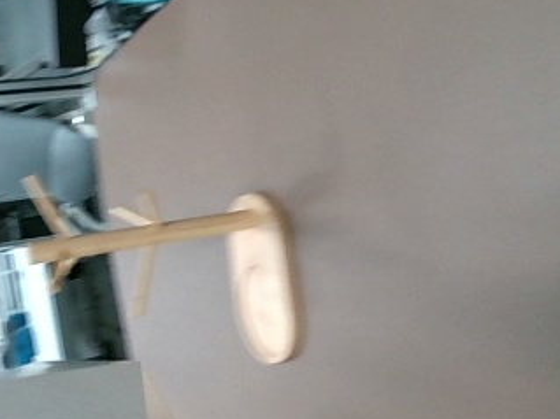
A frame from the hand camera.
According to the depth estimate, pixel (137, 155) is 126.2 centimeters from the camera.
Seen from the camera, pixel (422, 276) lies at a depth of 62.3 centimeters.
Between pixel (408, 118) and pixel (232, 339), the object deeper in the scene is pixel (232, 339).
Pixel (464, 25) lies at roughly 54.3 centimeters from the camera.
